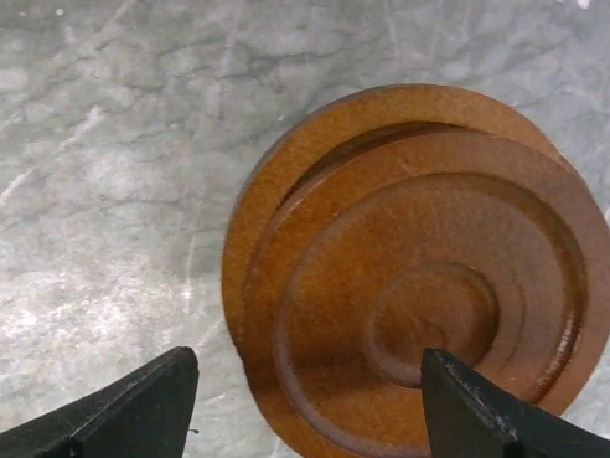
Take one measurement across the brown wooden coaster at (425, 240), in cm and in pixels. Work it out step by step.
True size ≈ 10.2 cm
Edge pixels: (244, 365), (584, 184)
Size in the image = √((584 − 244)² + (365 − 184)²) = 385 px
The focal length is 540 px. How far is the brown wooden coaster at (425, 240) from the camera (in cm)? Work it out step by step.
Depth = focal length × true size ÷ size in the image = 540 × 10.2 ÷ 385 = 14.3 cm
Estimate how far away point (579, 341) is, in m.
0.157
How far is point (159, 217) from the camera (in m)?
0.185
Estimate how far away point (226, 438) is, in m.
0.224
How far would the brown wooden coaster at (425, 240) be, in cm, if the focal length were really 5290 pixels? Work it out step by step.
Depth = focal length × true size ÷ size in the image = 5290 × 10.2 ÷ 385 = 140.2 cm
